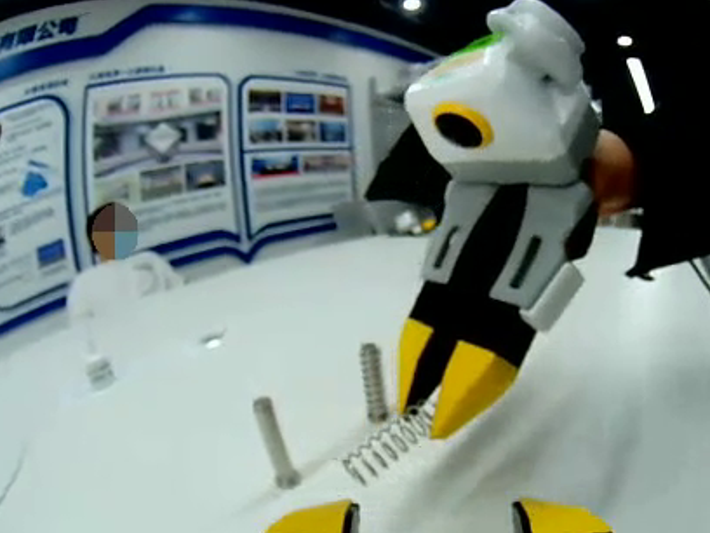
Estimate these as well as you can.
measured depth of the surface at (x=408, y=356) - 17.1 cm
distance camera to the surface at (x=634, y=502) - 12.1 cm
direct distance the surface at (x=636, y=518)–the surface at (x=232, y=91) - 257.0 cm
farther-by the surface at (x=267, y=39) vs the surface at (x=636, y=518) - 209.5 cm
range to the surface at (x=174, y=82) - 186.2 cm
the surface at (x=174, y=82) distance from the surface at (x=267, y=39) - 73.2 cm
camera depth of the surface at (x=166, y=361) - 42.6 cm
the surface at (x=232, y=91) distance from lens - 212.4 cm
